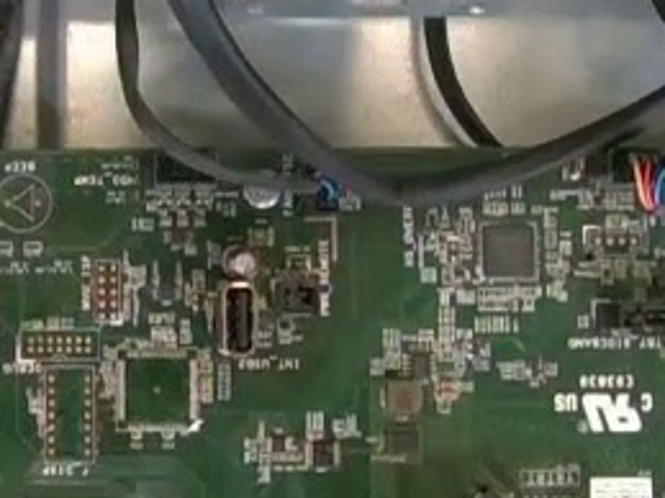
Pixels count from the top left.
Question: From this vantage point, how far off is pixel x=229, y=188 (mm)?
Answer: 215 mm

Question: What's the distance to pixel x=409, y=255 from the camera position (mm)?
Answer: 221 mm

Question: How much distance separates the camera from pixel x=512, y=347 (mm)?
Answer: 223 mm

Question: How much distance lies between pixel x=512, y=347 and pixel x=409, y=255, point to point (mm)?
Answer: 29 mm

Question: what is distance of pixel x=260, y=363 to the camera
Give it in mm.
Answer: 214 mm

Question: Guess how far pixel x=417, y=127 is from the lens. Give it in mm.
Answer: 235 mm

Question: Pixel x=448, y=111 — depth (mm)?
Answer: 236 mm

